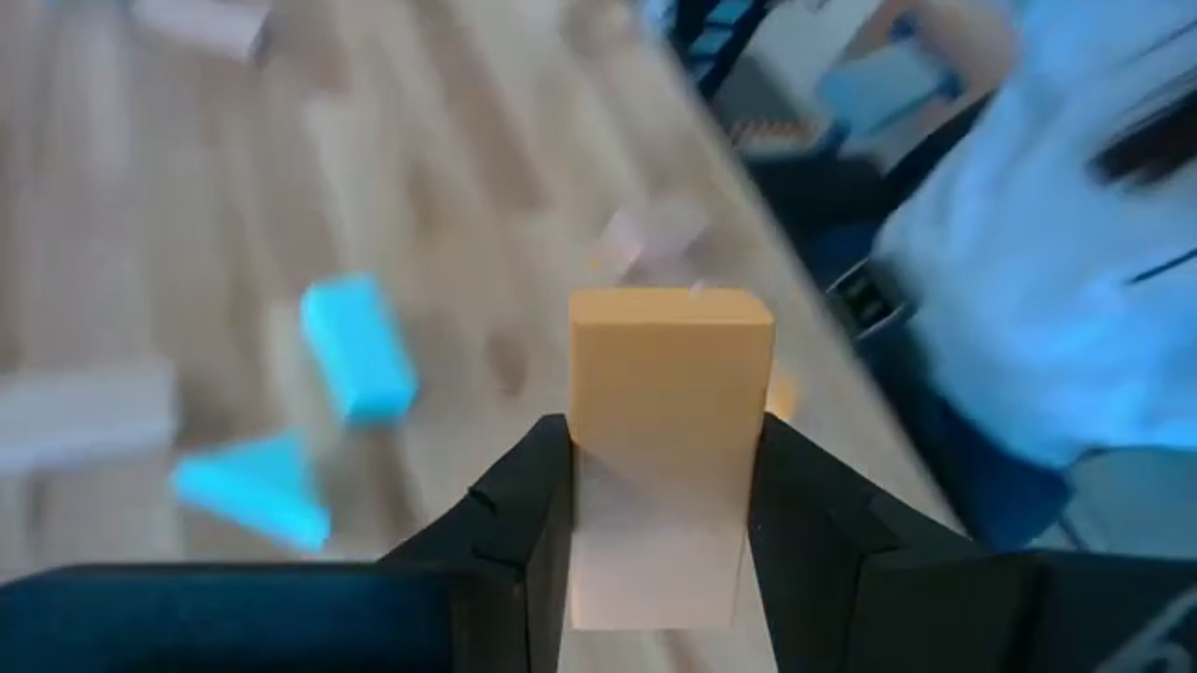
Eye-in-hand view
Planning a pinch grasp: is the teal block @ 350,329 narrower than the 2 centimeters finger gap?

no

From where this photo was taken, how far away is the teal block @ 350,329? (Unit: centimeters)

About 26.6 centimeters from the camera.

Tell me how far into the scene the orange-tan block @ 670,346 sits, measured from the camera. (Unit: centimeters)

I'd estimate 8.9 centimeters.

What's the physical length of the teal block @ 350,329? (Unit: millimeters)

69 millimeters, roughly.

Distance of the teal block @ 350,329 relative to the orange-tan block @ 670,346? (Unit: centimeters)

I get 21.5 centimeters.

